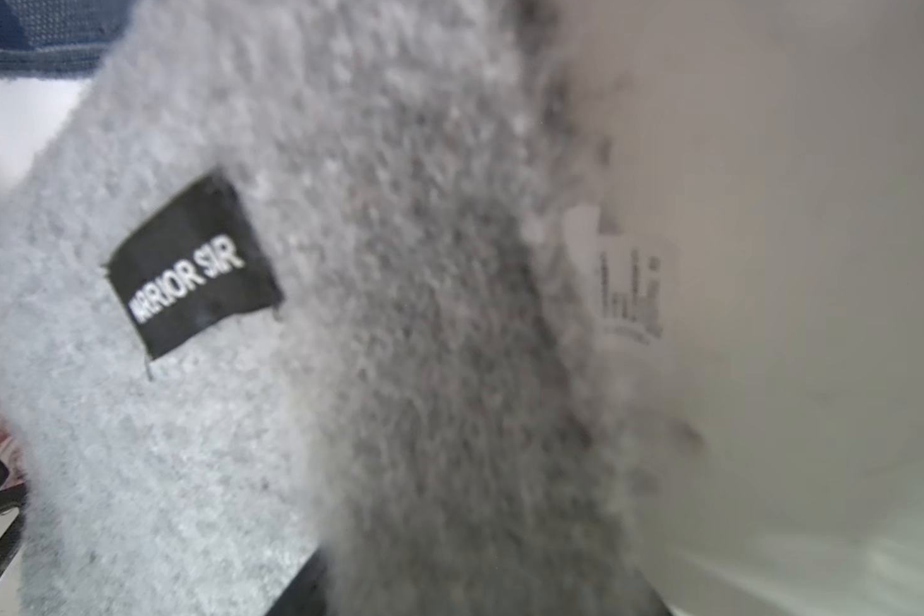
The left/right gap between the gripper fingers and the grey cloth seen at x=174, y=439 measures 7.2 centimeters to the left.
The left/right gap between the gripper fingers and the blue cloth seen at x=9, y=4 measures 14.2 centimeters to the left.
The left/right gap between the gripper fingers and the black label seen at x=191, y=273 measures 5.3 centimeters to the left.
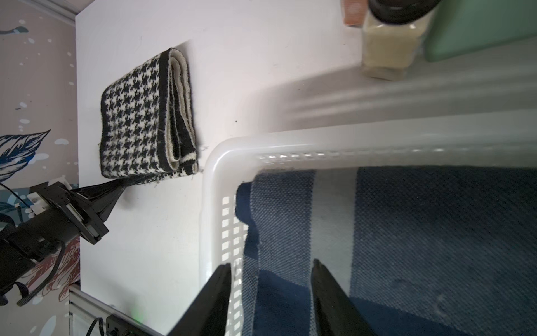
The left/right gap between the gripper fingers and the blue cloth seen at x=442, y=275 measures 11.2 centimeters to the right.
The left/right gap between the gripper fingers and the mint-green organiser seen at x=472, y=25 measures 15.0 centimeters to the right.
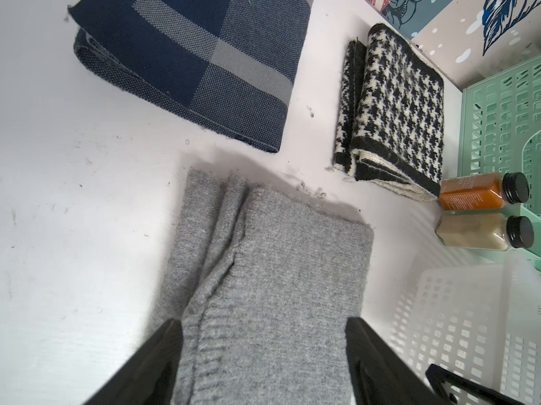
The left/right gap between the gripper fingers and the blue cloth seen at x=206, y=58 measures 6.3 centimeters to the left.
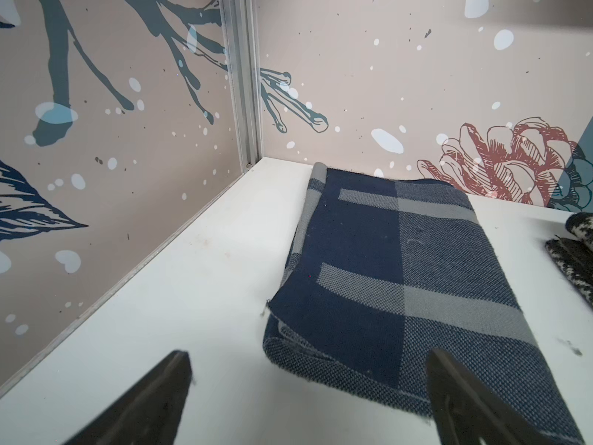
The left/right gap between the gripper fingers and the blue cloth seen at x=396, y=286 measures 8.1 centimeters to the right.
